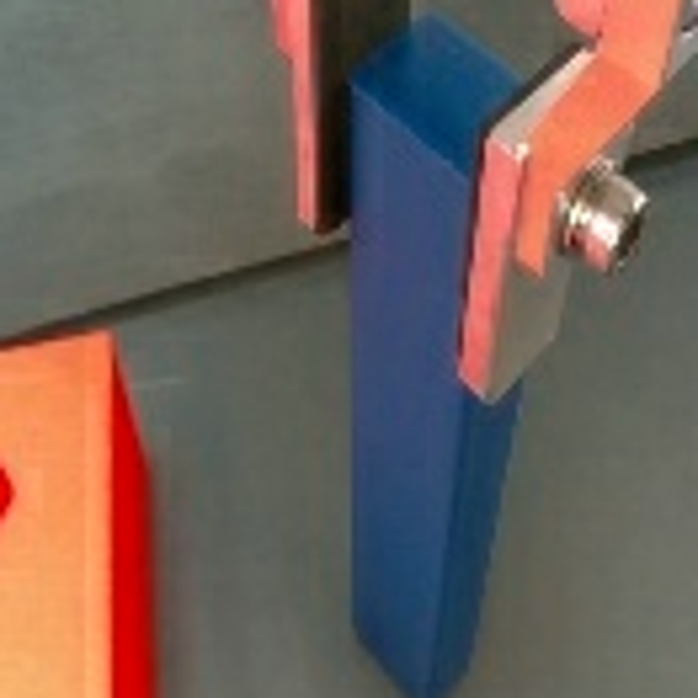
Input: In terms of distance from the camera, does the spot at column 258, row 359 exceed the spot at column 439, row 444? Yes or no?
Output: Yes.
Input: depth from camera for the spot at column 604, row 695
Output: 24.1 centimetres.
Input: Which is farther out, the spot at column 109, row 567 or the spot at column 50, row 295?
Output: The spot at column 50, row 295.
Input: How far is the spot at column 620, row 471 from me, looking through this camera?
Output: 28.2 centimetres.
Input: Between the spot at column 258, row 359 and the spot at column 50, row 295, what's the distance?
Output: 7.9 centimetres.
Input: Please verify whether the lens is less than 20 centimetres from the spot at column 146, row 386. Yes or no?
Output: No.
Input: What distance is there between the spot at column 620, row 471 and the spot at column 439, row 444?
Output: 12.9 centimetres.
